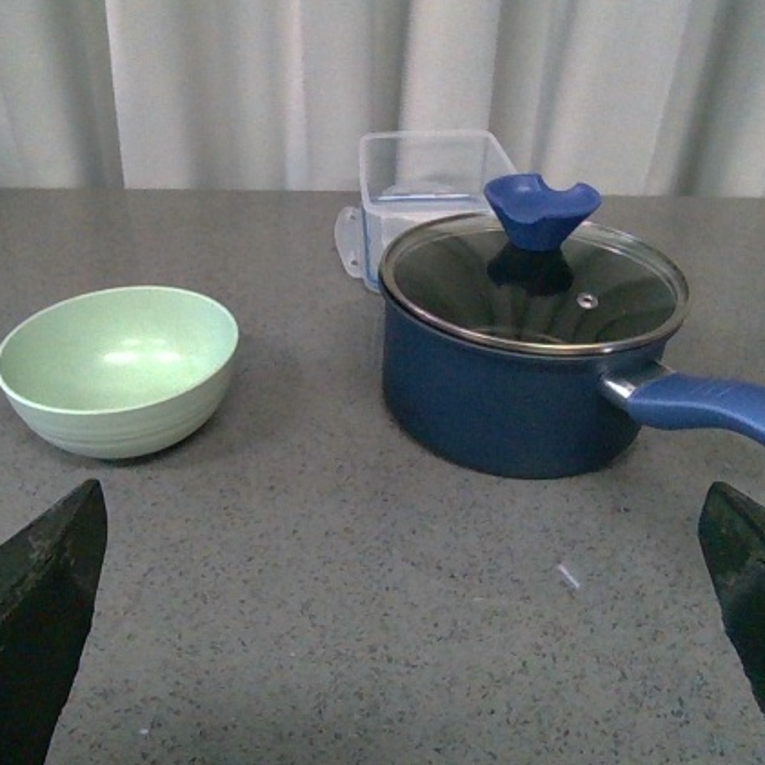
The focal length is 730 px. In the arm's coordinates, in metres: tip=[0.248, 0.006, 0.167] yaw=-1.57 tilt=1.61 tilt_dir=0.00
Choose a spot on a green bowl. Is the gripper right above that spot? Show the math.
Green bowl: at (117, 371)
Where the gripper would land: below the image
Error right in the image ~ -0.149 m
Error up in the image ~ 0.322 m
Image right, in the arm's axes = (cos(yaw), sin(yaw)) = (cos(-1.57), sin(-1.57)) = (0.001, -1.000)
Image up, in the arm's axes = (-sin(yaw), cos(yaw)) = (1.000, 0.001)
Move = error right * image right + error up * image up = -0.149 * (0.001, -1.000) + 0.322 * (1.000, 0.001) = (0.322, 0.149) m
Target = tip + move = (0.248, 0.006) + (0.322, 0.149) = (0.570, 0.155) m
Distance to move = sqrt(0.322**2 + 0.149**2) = 0.355 m
Lined up (within 0.02 m)? 0.355 >= 0.02, so no
